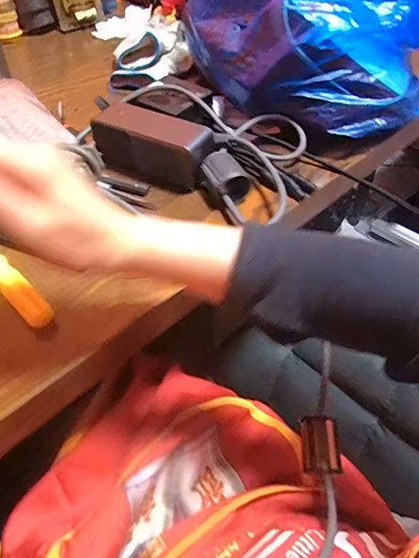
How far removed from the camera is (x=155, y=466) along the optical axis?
0.37 metres

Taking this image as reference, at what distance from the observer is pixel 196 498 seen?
15.65 inches

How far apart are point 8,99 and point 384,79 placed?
15.34 inches

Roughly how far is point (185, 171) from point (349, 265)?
22.4 centimetres

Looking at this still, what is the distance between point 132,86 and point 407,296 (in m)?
0.48

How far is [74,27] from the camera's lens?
0.73 metres

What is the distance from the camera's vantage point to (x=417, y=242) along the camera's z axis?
48.34 inches

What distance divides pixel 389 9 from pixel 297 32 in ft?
0.34

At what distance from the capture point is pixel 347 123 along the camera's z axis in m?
0.45

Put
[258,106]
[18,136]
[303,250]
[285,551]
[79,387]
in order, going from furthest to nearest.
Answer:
[258,106] > [79,387] > [18,136] > [285,551] > [303,250]

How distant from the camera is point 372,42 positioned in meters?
0.42

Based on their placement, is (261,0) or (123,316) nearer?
(123,316)

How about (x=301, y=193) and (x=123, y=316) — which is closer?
(x=123, y=316)

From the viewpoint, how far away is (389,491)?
0.49 meters

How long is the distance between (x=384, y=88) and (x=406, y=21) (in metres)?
0.07

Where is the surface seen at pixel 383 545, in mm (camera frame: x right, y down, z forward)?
(127, 192, 335)

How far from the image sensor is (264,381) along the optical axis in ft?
1.86

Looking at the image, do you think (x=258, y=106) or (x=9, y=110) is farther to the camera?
(x=258, y=106)

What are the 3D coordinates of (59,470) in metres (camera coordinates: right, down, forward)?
(-0.129, 0.162, 0.396)

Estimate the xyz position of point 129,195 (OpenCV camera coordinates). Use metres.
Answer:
(-0.081, -0.086, 0.434)

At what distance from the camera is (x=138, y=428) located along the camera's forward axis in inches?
16.23

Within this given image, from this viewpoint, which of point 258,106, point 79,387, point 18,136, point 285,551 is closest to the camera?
point 285,551

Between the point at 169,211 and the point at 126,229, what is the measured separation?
0.16m
